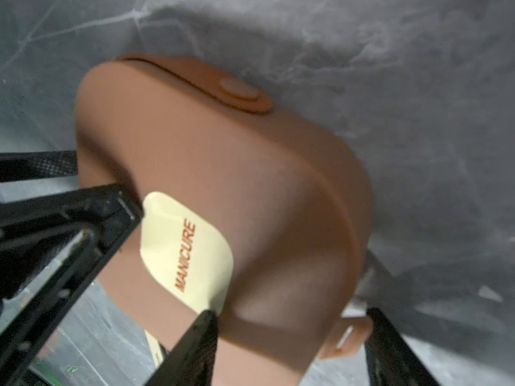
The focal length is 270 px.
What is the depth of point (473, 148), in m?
0.070
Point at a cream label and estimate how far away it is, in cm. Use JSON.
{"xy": [187, 243], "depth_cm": 8.7}
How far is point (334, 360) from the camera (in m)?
0.112
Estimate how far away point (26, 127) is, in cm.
16.4
